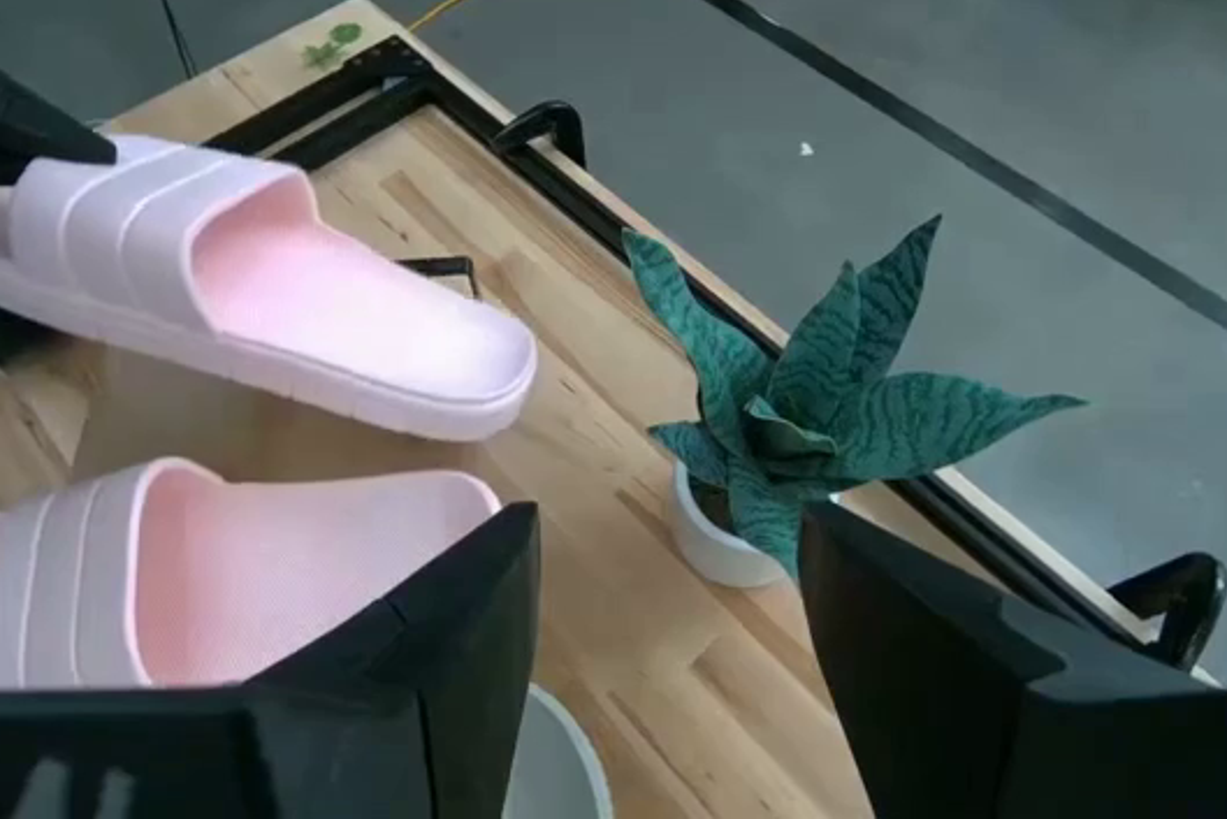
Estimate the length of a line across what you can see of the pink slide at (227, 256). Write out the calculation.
Actual span ≈ 9.0 cm
Endpoints: (194, 367), (256, 161)
Span in the image = sqrt((256 - 194)^2 + (367 - 161)^2) = 215 px
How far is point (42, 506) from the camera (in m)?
0.30
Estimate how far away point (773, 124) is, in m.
2.01
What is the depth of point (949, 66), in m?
2.13
